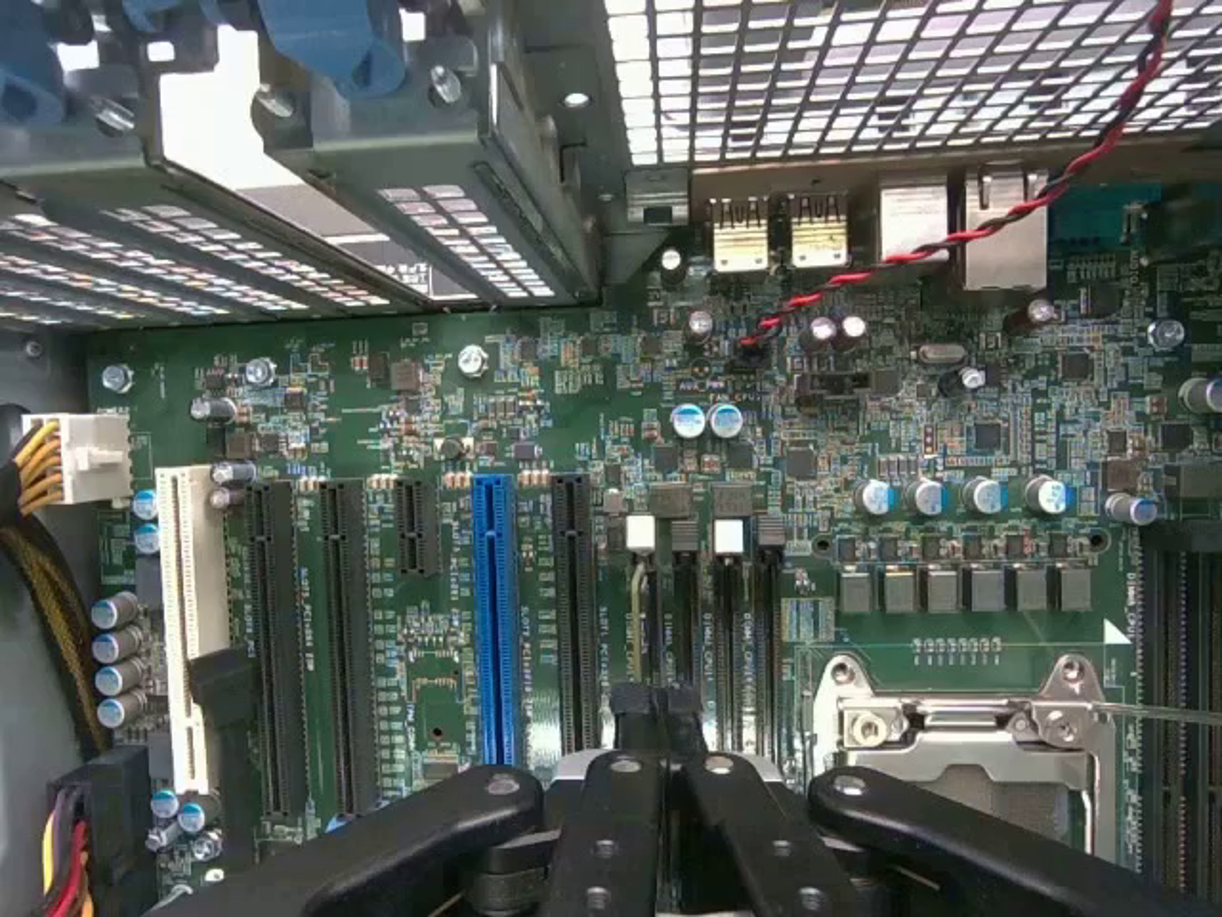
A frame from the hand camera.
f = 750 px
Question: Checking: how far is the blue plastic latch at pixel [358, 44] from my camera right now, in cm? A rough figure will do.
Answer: approx. 7 cm

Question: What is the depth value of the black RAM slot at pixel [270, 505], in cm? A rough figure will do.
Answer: approx. 20 cm

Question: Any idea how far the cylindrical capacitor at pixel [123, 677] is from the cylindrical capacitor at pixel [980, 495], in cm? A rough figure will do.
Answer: approx. 23 cm

